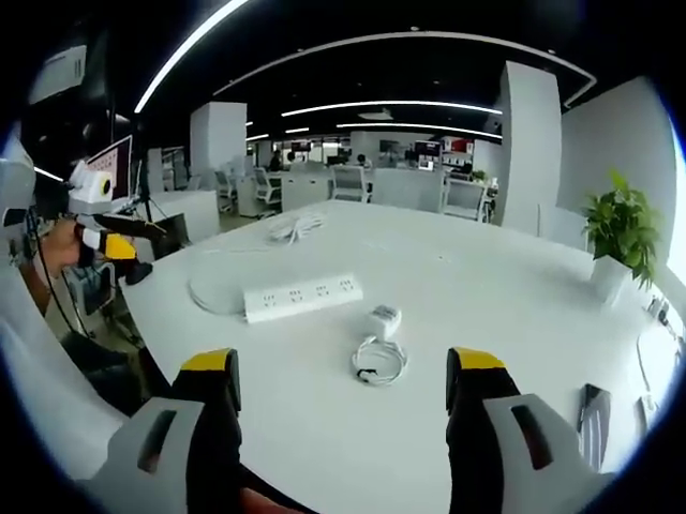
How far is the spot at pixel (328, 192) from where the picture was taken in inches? About 112.1in.
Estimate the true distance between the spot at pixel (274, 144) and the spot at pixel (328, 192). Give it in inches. About 134.2in.
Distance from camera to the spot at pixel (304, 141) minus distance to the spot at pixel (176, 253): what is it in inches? About 173.1in.
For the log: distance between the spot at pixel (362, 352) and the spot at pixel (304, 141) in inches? About 220.9in.
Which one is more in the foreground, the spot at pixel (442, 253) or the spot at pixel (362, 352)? The spot at pixel (362, 352).
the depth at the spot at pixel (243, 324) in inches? About 12.8in.
